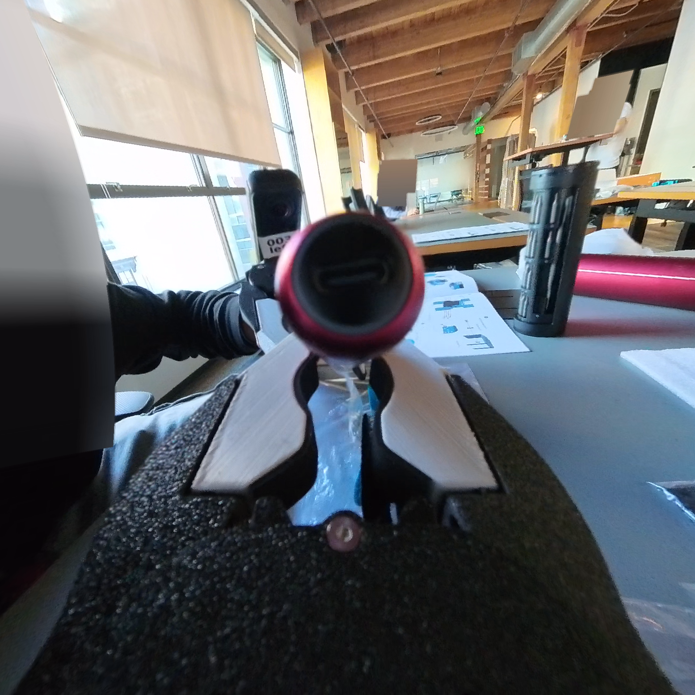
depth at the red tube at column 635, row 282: 0.38 metres
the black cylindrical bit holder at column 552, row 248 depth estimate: 0.31 metres
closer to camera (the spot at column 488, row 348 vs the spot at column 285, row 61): The spot at column 488, row 348
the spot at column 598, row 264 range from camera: 0.41 metres
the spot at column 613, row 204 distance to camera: 2.04 metres
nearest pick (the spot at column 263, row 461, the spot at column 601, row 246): The spot at column 263, row 461
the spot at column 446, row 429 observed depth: 0.08 metres
